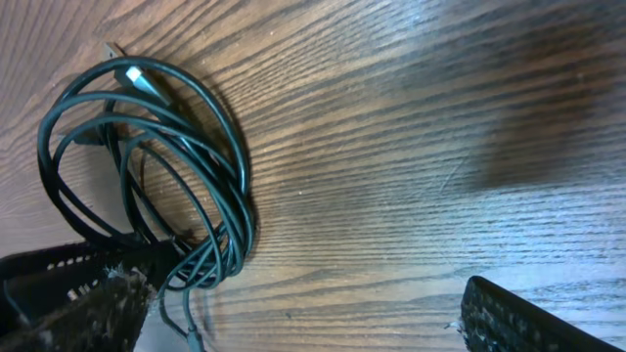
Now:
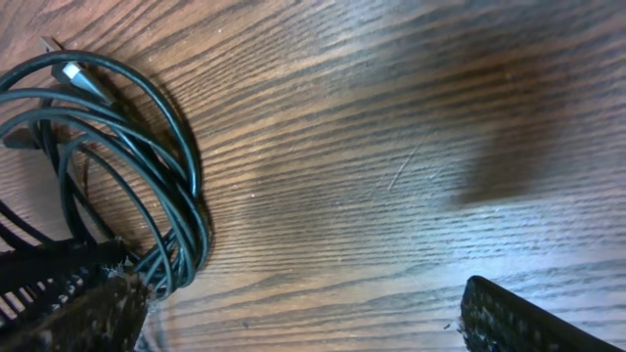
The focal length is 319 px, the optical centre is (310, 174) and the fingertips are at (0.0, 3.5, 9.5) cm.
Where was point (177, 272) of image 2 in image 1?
[226, 261]
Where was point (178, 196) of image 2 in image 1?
[228, 191]
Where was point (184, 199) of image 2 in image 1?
[233, 195]
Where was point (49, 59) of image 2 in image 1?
[112, 64]
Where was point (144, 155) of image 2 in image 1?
[197, 152]
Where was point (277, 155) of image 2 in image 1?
[325, 155]
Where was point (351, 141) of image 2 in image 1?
[402, 142]
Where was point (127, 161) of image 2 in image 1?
[182, 158]
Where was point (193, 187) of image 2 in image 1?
[242, 183]
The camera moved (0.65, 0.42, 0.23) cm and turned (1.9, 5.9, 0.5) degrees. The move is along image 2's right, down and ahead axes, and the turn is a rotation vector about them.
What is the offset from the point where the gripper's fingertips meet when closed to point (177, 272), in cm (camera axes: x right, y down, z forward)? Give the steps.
Same point in image 1: (226, 261)
Lens distortion: small
Without the rotation = (226, 261) rotated by (-1.9, -5.9, -0.5) degrees = (190, 277)
Shift in x = 190 - 177 = 13 px
Pixels from centre = 190 - 310 = -120 px
Depth = (focal length × move right - pixels from centre × move ahead) / shift = (319 × 0.65 - (-120) × 0.23) / 13 = (207.35 - (-27.6)) / 13 = 234.95 / 13 = 18.1 cm
Right of the camera = (x - centre x) × depth / focal length = (177 - 310) × 18.1 / 319 = -7.5 cm
Down from the camera = (y - centre y) × depth / focal length = (272 - 174) × 18.1 / 319 = 5.6 cm
Offset = (right, down, depth) - fingertips = (-7.5, 5.6, 18.1) - (0.0, 3.5, 9.5) = (-7.5, 2.1, 8.6) cm
Would the fingertips close on that exact spot? no
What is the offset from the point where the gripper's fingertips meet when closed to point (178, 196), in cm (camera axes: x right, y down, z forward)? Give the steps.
Same point in image 1: (228, 191)
Lens distortion: small
Without the rotation = (228, 191) rotated by (-1.9, -5.9, -0.5) degrees = (192, 203)
Shift in x = 192 - 178 = 14 px
Pixels from centre = 192 - 310 = -118 px
Depth = (focal length × move right - pixels from centre × move ahead) / shift = (319 × 0.65 - (-118) × 0.23) / 14 = (207.35 - (-27.14)) / 14 = 234.49 / 14 = 16.7 cm
Right of the camera = (x - centre x) × depth / focal length = (178 - 310) × 16.7 / 319 = -6.9 cm
Down from the camera = (y - centre y) × depth / focal length = (196 - 174) × 16.7 / 319 = 1.2 cm
Offset = (right, down, depth) - fingertips = (-6.9, 1.2, 16.7) - (0.0, 3.5, 9.5) = (-6.9, -2.3, 7.2) cm
Would the fingertips close on that exact spot? no
